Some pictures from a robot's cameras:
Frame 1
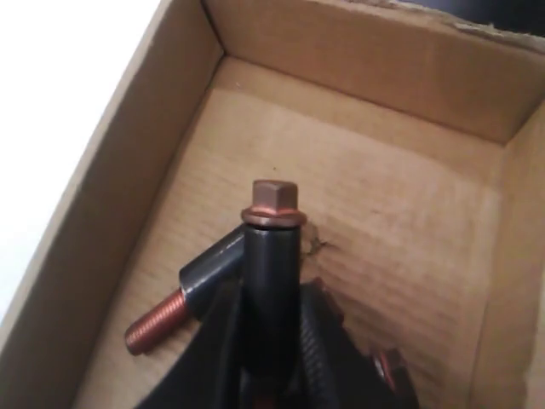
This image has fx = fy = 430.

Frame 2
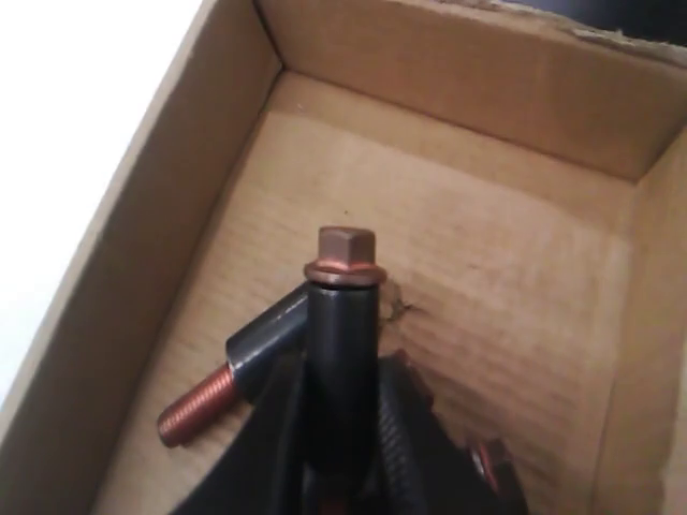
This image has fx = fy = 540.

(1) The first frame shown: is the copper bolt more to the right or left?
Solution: left
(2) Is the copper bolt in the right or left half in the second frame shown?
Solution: left
